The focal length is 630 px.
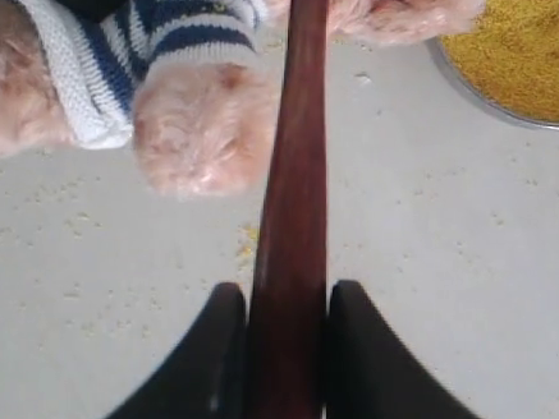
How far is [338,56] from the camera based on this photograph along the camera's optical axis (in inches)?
14.45

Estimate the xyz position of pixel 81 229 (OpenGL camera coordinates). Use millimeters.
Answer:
(-115, -11, -370)

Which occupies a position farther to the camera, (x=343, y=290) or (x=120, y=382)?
(x=120, y=382)

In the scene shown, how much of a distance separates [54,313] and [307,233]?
30.1cm

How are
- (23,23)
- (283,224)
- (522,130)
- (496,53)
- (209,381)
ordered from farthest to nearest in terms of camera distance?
(522,130)
(496,53)
(23,23)
(283,224)
(209,381)

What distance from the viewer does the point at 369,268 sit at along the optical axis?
36.8cm

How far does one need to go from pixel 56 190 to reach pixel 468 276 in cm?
24.3

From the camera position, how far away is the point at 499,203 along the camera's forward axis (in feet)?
1.200

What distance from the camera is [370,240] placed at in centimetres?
36.8

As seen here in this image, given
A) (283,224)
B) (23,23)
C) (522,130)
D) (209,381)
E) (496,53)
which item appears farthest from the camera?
(522,130)

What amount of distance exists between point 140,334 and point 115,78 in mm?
193

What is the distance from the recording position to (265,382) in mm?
104

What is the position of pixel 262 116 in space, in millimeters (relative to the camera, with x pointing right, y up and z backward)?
(-5, 27, -180)

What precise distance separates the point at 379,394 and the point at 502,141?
0.313 metres

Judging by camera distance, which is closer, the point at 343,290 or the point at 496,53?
the point at 343,290

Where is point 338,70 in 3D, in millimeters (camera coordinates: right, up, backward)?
(35, 82, -367)

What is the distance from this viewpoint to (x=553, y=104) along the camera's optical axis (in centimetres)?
31.9

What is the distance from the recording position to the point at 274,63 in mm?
368

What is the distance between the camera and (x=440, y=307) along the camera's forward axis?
367 mm

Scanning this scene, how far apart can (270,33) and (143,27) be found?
6.48 inches

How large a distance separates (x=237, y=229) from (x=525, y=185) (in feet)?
0.554

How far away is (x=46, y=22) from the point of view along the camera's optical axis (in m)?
0.210
